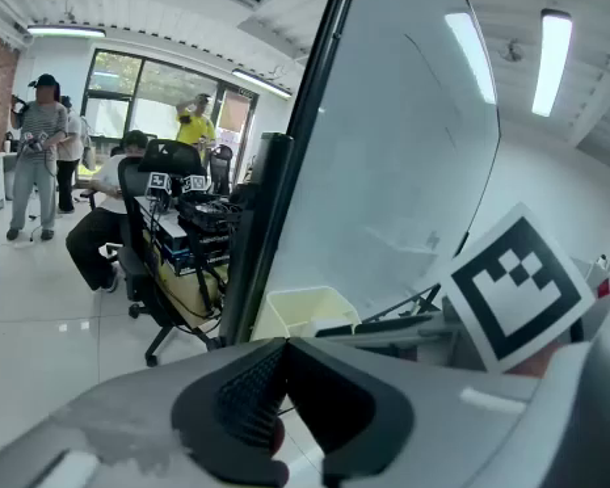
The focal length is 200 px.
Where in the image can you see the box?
[308,310]

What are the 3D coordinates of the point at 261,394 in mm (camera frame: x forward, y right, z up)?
(78, -18, -70)

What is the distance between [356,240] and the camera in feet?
1.051

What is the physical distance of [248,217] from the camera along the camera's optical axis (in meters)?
0.174

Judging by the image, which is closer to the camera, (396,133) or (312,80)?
(312,80)

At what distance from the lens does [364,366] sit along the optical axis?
71mm

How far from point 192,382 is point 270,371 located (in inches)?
1.64

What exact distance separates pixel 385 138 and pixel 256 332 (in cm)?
31.7

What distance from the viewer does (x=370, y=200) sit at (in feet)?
0.970

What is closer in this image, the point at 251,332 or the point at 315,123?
the point at 315,123

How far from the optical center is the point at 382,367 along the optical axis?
69 millimetres

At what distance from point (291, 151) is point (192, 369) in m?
0.172

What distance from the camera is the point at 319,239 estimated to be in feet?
0.864

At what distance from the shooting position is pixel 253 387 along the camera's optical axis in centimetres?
7.2

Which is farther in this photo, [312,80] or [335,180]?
[335,180]

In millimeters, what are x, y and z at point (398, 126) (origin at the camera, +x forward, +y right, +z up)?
(262, 145, 173)

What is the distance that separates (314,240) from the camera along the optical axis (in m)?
0.256

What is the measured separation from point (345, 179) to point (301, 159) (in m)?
0.083
